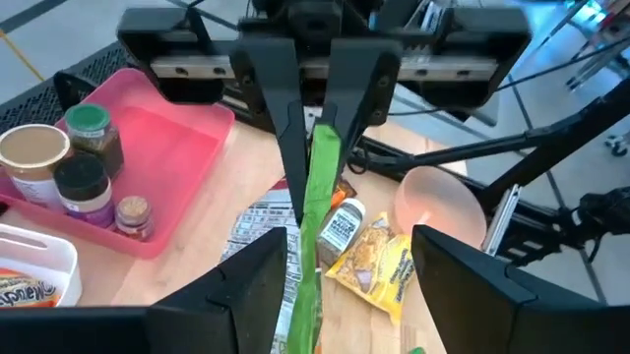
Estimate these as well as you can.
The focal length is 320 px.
**Question:** After a horizontal flip of the image, would the ramen packet at 372,268 sit on the left side of the seasoning jar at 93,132?
**Answer:** yes

**Question:** In a left-right flipped copy of this picture, which side would the seasoning jar be on relative to the ramen packet at 372,268, left or right?
**Answer:** right

**Question:** Working up from the photo's lower edge, would the ramen packet at 372,268 be met sooner than the seasoning jar?
**Answer:** yes

